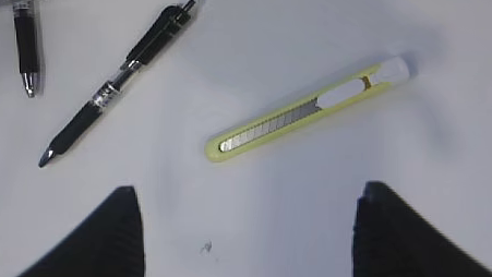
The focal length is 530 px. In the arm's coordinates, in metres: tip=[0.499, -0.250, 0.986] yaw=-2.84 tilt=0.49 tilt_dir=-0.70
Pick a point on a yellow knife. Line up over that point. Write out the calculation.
Yellow knife: pixel (311, 108)
Spot straight below the gripper: (330, 124)
Error right in the picture ≈ -0.010 m
Error up in the picture ≈ 0.009 m
Picture right, in the arm's axes = (cos(yaw), sin(yaw)) = (cos(-2.84), sin(-2.84)) = (-0.955, -0.297)
Picture up, in the arm's axes = (-sin(yaw), cos(yaw)) = (0.297, -0.955)
Move = error right × picture right + error up × picture up = -0.010 × (-0.955, -0.297) + 0.009 × (0.297, -0.955) = (0.012, -0.006) m
New position = tip + move = (0.499, -0.250) + (0.012, -0.006) = (0.511, -0.256) m
Length of the move = √(0.012² + (-0.006)²) = 0.013 m
Lined up before the move (within 0.02 m)? 0.013 < 0.02, so yes
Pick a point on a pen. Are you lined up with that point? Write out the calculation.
Pen: pixel (117, 81)
Spot straight below the gripper: (330, 124)
Error right in the picture ≈ -0.134 m
Error up in the picture ≈ 0.025 m
Picture right, in the arm's axes = (cos(yaw), sin(yaw)) = (cos(-2.84), sin(-2.84)) = (-0.955, -0.297)
Picture up, in the arm's axes = (-sin(yaw), cos(yaw)) = (0.297, -0.955)
Move = error right × picture right + error up × picture up = -0.134 × (-0.955, -0.297) + 0.025 × (0.297, -0.955) = (0.135, 0.016) m
New position = tip + move = (0.499, -0.250) + (0.135, 0.016) = (0.634, -0.234) m
Length of the move = √(0.135² + 0.016²) = 0.136 m
Lined up (within 0.02 m)? 0.136 ≥ 0.02, so no
